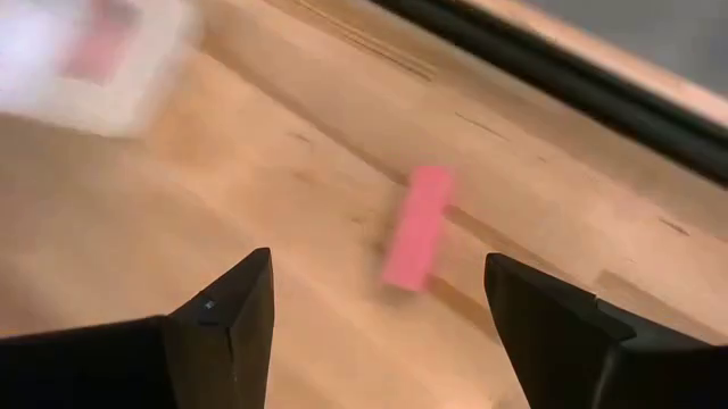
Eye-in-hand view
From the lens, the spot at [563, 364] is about 0.071 meters away.
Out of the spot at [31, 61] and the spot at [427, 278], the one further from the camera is the spot at [31, 61].
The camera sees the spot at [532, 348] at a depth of 0.082 meters.
